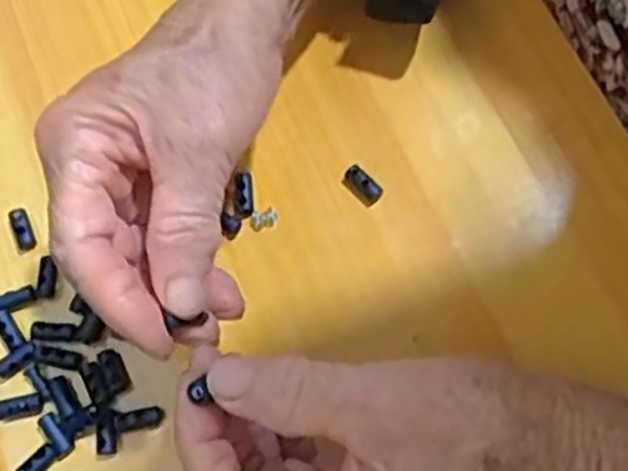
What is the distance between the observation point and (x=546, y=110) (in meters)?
0.365

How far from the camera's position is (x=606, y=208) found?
35.0 cm

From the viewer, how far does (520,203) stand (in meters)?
0.354

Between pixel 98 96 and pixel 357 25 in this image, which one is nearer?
pixel 98 96

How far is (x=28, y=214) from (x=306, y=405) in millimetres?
187

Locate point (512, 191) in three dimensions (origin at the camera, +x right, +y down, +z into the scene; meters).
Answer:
(0.089, -0.020, 0.355)

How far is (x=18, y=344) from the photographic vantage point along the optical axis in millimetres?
344

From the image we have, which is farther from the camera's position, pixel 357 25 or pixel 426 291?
pixel 357 25

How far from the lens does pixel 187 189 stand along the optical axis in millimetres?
266

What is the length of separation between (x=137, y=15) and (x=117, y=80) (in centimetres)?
14.8

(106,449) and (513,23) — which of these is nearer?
(106,449)

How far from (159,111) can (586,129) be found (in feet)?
0.658

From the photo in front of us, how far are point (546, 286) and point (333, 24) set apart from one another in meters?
0.160

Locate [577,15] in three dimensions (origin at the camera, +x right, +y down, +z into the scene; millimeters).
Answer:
(124, -103, 373)

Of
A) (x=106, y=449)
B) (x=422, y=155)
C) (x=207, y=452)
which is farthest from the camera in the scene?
(x=422, y=155)

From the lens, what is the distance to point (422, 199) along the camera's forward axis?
356 mm

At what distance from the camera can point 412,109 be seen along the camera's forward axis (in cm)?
36.9

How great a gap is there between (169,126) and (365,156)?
0.120 metres

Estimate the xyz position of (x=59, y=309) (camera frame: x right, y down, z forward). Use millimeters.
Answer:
(-111, 32, 351)

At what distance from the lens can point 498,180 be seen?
0.357m

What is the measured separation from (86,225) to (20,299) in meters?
0.108

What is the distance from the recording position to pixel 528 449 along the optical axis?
0.238 m

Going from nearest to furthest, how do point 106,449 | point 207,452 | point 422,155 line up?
point 207,452
point 106,449
point 422,155
